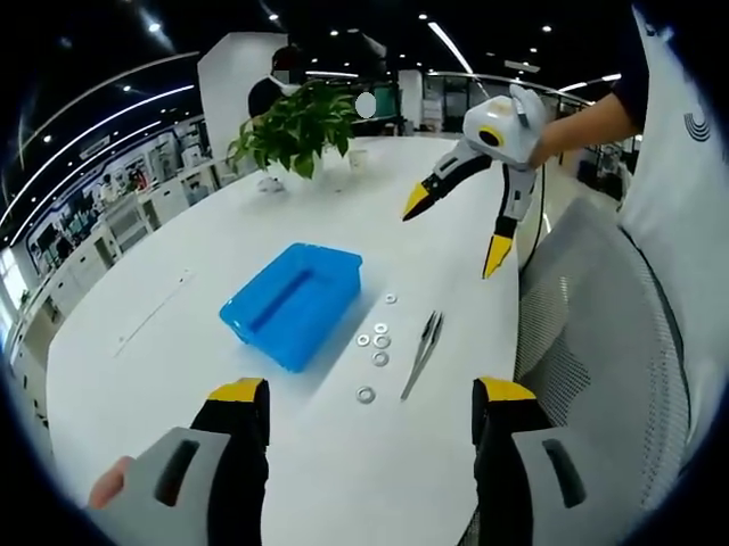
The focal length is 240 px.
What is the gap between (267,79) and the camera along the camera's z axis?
1.025 m

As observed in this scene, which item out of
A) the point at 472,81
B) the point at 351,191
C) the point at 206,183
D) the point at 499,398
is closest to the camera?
the point at 499,398

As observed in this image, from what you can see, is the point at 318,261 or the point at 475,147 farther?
the point at 318,261

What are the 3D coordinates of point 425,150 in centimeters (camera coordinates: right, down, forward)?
(28.8, -63.4, 109.8)

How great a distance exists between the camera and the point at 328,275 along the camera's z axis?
1.187ft

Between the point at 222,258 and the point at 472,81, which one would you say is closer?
the point at 222,258

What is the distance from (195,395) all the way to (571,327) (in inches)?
18.33

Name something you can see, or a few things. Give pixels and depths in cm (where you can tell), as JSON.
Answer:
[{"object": "blue container", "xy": [291, 300], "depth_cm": 33.1}, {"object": "grey mesh chair", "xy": [592, 330]}]

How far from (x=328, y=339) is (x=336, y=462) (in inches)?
5.78

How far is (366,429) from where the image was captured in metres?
0.192

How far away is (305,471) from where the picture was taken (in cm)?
15.8

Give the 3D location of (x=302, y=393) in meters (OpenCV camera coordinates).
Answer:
(-0.071, 0.126, 0.226)

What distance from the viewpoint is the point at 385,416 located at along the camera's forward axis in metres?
0.201

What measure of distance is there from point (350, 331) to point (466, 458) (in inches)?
7.78

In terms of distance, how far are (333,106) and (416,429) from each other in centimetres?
70.2

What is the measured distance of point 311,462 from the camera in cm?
16.6

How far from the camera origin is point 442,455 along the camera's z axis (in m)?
0.162

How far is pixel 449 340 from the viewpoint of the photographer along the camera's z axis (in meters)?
0.263
